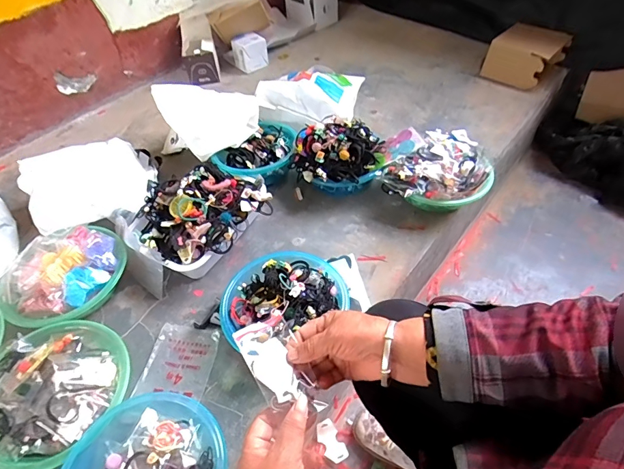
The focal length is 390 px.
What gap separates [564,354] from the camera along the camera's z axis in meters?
0.335

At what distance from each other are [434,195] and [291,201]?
1.118ft

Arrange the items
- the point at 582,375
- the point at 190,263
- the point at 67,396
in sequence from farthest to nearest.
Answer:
the point at 190,263
the point at 67,396
the point at 582,375

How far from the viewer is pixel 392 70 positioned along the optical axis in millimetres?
1425

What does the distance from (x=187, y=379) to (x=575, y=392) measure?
0.580 m

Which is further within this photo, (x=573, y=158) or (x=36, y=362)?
(x=573, y=158)

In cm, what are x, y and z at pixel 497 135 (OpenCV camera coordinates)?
(52.7, -28.0, 112.0)

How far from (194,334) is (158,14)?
4.018 feet

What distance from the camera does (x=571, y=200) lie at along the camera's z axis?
1185mm

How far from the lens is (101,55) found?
1.308 m

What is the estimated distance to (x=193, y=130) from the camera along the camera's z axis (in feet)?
3.346

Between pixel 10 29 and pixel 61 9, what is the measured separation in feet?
0.505

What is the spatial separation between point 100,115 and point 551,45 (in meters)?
1.505

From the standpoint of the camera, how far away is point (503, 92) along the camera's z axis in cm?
123.2

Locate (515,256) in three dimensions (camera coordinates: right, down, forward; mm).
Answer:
(549, 60, 1059)

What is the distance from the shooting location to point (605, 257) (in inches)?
40.62

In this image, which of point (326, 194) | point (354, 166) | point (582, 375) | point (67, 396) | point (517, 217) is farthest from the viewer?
point (517, 217)

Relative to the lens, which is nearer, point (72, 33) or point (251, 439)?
point (251, 439)

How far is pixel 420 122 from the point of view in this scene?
3.924 ft

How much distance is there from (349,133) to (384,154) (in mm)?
96

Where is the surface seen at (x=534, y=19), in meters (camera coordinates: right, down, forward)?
(0.820, -0.792, 1.462)

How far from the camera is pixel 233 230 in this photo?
2.613ft

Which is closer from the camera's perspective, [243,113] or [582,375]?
[582,375]
